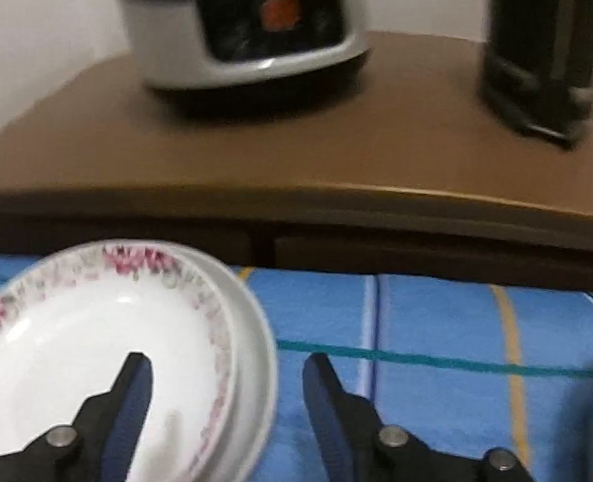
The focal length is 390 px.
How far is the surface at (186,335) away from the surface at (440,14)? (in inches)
21.2

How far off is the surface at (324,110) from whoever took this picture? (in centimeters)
29.0

